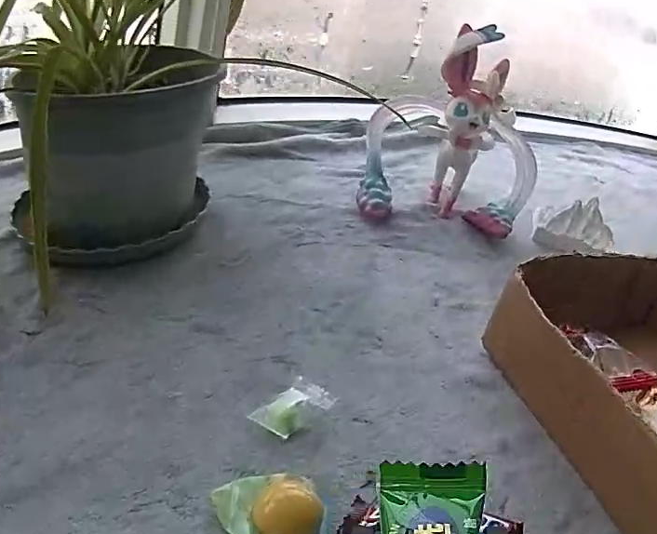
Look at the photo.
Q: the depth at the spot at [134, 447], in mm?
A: 248
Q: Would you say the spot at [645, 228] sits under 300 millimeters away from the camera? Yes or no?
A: no
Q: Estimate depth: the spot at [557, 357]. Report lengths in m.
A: 0.266
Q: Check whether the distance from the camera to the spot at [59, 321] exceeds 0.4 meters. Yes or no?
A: no
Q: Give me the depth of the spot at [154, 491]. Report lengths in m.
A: 0.228
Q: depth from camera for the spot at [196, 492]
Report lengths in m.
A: 0.231
